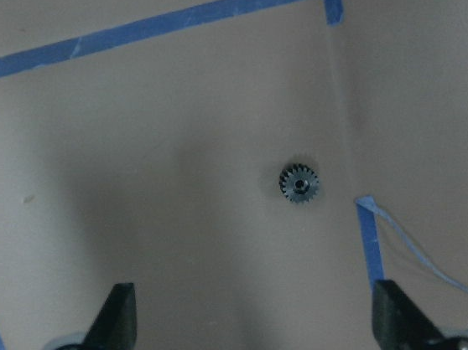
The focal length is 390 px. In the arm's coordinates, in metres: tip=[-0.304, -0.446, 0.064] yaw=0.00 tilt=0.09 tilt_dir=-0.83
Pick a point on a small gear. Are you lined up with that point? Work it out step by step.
Small gear: at (298, 182)
Where the gripper would land: (234, 223)
Gap right in the picture ~ 0.038 m
Gap up in the picture ~ 0.025 m
Picture right, in the arm's axes = (cos(yaw), sin(yaw)) = (cos(0.00), sin(0.00)) = (1.000, 0.000)
Picture up, in the arm's axes = (-sin(yaw), cos(yaw)) = (0.000, 1.000)
Move = gap right * picture right + gap up * picture up = 0.038 * (1.000, 0.000) + 0.025 * (0.000, 1.000) = (0.038, 0.025) m
Target = tip + move = (-0.304, -0.446) + (0.038, 0.025) = (-0.266, -0.421) m
Length of the move = sqrt(0.038**2 + 0.025**2) = 0.045 m
Lined up (within 0.02 m)? 0.045 >= 0.02, so no
